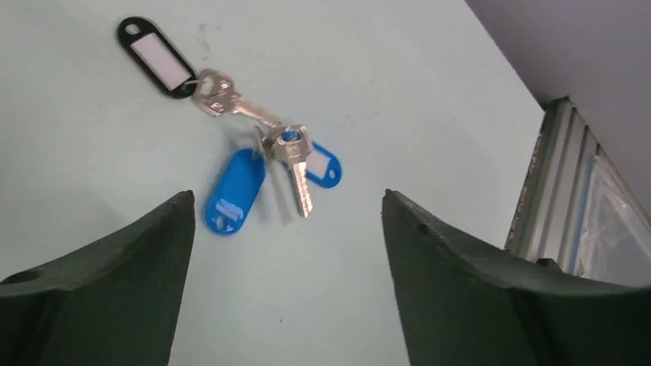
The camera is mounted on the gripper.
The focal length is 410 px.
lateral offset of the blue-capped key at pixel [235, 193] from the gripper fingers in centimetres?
2.8 centimeters to the left
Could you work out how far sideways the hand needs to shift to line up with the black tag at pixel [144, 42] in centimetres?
7.3 centimeters to the left
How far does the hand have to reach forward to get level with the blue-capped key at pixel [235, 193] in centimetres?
3.7 centimeters
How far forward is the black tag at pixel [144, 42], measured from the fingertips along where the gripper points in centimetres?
9.1 centimeters
